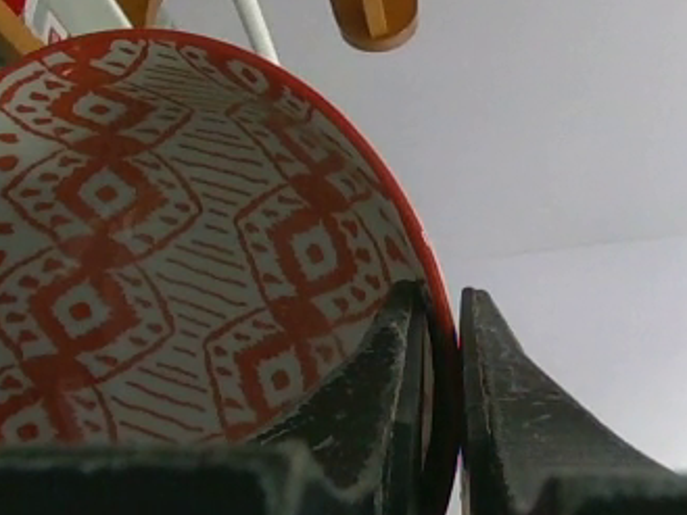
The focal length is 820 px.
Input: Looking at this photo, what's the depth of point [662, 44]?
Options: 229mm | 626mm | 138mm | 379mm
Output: 626mm
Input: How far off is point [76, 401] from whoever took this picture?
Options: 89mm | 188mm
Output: 188mm
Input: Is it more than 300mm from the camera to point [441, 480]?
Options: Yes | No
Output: No
